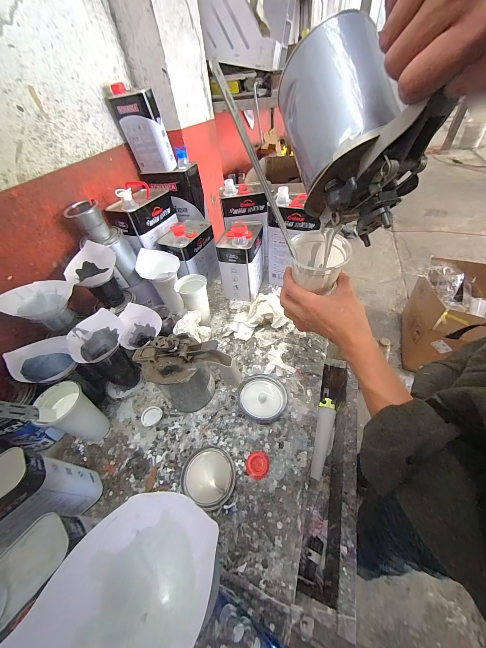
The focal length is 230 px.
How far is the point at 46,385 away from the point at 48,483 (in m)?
0.18

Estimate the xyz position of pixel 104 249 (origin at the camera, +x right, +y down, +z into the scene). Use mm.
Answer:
(-334, -180, 564)

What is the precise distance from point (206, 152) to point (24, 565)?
114.9 centimetres

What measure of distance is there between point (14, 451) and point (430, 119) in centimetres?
57.8

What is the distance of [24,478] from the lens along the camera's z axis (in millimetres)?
310

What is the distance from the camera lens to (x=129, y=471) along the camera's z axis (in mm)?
455

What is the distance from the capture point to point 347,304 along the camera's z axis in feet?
1.03

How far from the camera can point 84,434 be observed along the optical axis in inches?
18.67

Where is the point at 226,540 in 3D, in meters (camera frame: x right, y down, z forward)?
(-0.025, 0.339, 0.366)

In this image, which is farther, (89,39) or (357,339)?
(89,39)

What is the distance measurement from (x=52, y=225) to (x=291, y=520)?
0.77m

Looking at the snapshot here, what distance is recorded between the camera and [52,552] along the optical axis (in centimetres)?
24.9

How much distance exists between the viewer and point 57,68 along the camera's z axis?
50.5 cm

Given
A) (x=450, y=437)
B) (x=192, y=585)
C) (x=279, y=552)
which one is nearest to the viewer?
(x=192, y=585)

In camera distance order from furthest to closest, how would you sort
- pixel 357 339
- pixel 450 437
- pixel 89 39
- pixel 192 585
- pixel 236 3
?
pixel 236 3 → pixel 89 39 → pixel 357 339 → pixel 450 437 → pixel 192 585

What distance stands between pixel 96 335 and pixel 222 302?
0.37 meters

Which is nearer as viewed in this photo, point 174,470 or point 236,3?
point 174,470

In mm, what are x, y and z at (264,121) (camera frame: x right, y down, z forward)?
(172, -1653, 1915)

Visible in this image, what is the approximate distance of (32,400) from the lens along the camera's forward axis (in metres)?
0.43

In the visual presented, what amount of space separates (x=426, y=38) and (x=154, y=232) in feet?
2.21

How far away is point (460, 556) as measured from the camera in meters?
0.19

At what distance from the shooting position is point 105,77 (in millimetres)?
596
